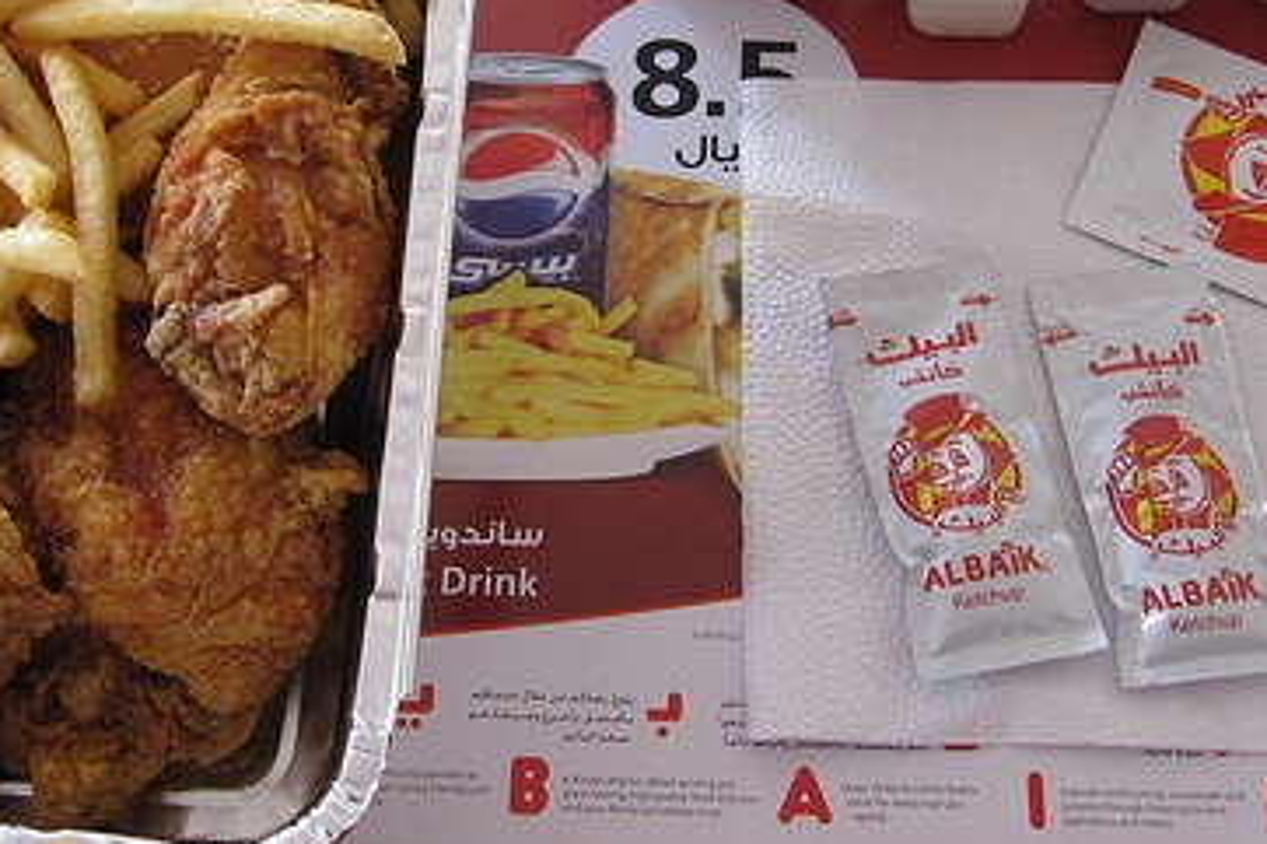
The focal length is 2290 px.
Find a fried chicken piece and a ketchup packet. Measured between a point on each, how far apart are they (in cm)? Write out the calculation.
Fried chicken piece: at (278, 194), depth ≈ 42.2 cm
Ketchup packet: at (957, 471), depth ≈ 46.1 cm
Gap across the image ≈ 14.2 cm
Depth gap = 46.1 - 42.2 = 3.9 cm
Straight-line distance = sqrt(gap across the image^2 + depth gap^2) = sqrt(14.2^2 + 3.9^2) = 14.7 cm
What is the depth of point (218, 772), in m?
0.440
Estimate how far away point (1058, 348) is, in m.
0.479
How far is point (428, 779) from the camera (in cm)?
44.4
